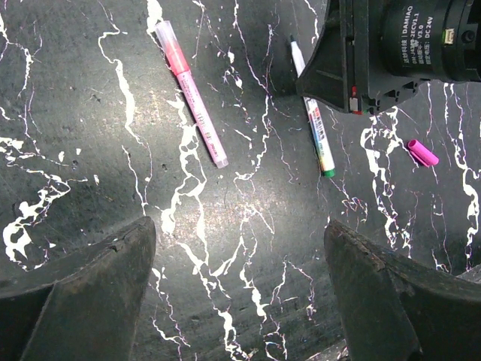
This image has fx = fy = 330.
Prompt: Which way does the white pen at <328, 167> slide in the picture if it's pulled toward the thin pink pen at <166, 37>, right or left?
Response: left

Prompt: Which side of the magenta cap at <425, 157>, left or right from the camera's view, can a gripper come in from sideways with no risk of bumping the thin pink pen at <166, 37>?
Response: right

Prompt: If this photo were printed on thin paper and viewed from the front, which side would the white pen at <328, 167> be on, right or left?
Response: right

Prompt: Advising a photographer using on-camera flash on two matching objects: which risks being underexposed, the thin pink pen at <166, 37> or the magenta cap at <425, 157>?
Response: the magenta cap

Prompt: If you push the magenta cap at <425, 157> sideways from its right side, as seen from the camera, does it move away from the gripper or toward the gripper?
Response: toward the gripper

